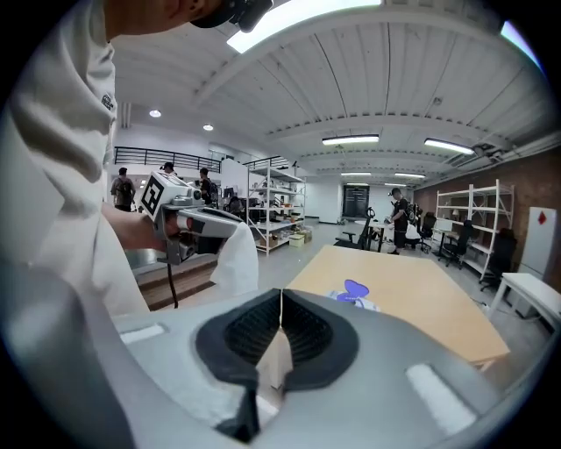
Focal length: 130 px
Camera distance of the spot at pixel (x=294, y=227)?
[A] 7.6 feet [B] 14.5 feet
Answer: [B]
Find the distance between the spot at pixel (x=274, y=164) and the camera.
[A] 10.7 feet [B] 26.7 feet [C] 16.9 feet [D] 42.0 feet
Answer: [B]
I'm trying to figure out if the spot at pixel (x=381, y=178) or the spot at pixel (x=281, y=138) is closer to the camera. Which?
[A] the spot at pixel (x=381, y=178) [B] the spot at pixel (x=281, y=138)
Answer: [B]
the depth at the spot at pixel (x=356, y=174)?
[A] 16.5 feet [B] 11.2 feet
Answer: [A]
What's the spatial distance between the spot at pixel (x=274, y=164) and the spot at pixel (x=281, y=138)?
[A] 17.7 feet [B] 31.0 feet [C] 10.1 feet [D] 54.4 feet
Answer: [A]
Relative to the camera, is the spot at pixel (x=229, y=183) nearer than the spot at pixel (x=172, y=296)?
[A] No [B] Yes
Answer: [A]
